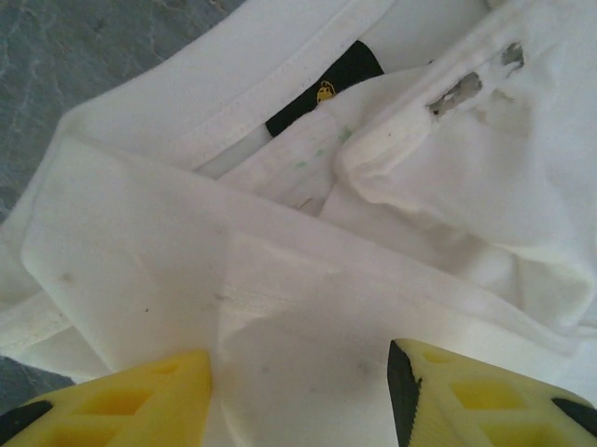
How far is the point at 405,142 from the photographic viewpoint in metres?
0.10

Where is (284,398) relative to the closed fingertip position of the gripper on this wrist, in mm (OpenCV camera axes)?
(-4, 14, 8)

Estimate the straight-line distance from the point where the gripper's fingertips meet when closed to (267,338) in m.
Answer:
0.01

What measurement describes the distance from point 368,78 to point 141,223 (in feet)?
0.27

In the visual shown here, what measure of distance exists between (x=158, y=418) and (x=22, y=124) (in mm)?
94

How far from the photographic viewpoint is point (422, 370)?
2.92 inches

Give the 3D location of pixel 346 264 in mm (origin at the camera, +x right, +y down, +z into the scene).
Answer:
(14, 11, 97)

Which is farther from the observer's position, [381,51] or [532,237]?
[381,51]

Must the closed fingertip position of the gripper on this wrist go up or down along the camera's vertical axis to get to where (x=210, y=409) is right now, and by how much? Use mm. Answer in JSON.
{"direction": "down", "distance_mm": 17}

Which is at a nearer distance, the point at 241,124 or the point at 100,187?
the point at 100,187

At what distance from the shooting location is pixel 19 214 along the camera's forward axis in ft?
0.35

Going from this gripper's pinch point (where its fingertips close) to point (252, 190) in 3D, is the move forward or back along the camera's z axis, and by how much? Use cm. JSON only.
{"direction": "forward", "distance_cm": 2.1}

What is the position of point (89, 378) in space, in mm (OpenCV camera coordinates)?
(-60, 45, 106)

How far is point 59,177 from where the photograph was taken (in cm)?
9.1

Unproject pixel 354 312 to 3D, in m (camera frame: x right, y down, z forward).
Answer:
(0.016, 0.024, 0.099)

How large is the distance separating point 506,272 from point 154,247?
0.325 feet

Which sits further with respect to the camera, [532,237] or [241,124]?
[241,124]

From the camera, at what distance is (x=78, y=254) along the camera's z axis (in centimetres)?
9.3

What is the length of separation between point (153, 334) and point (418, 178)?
0.268ft

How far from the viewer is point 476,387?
2.80 inches

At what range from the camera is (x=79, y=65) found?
0.11 meters

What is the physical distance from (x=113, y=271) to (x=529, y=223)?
0.11 metres

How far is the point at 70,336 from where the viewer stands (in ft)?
0.34

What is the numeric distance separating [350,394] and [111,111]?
0.11m

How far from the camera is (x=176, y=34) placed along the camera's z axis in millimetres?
109
